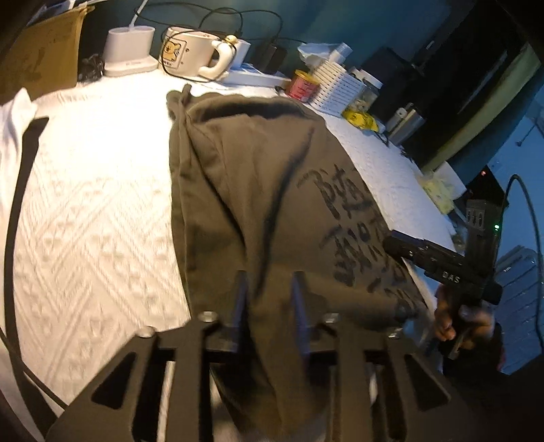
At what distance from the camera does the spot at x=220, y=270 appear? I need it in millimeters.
130 mm
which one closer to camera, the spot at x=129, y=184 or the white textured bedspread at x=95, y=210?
the white textured bedspread at x=95, y=210
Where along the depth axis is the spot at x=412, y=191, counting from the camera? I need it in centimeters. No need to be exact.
42 cm
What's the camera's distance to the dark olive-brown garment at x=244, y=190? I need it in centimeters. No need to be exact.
16 cm
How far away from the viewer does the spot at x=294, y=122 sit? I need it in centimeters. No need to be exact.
26 cm
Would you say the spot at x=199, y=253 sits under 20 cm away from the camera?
yep
